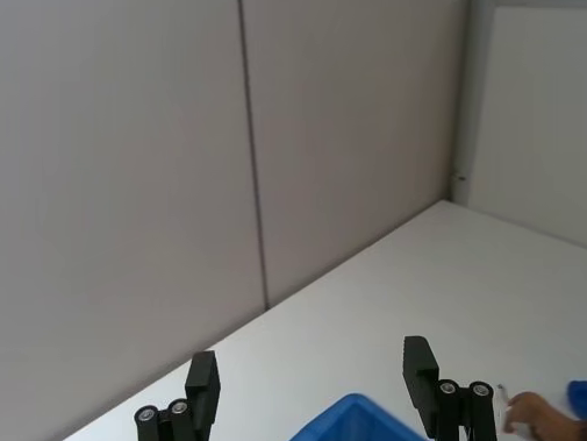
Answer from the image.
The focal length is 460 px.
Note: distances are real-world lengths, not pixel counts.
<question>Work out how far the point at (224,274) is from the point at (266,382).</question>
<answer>12.1 cm</answer>
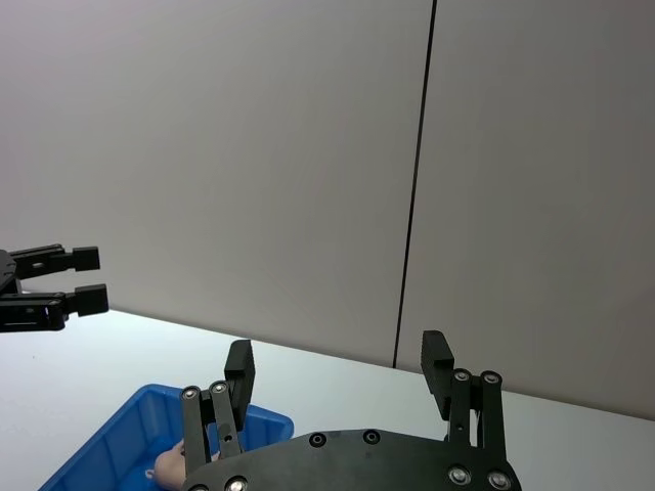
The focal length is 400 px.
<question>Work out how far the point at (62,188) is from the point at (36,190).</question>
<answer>5.4 cm</answer>
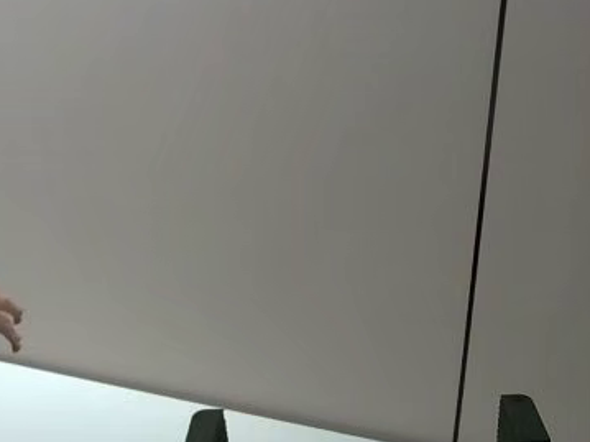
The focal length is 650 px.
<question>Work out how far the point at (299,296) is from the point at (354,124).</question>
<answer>16.2 cm</answer>
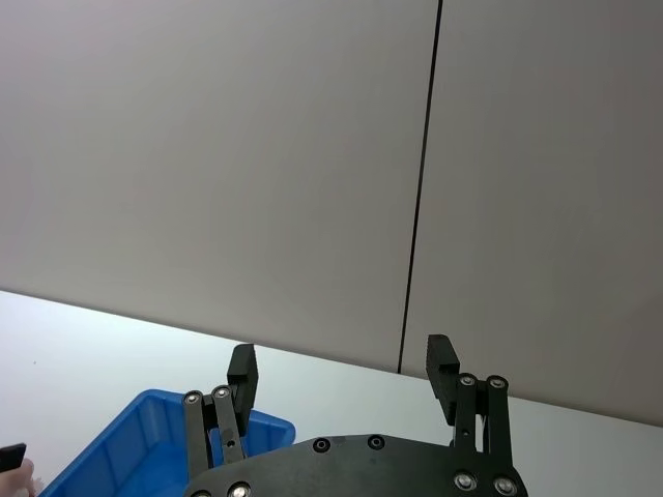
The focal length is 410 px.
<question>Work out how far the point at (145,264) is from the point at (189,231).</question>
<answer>11.0 cm</answer>
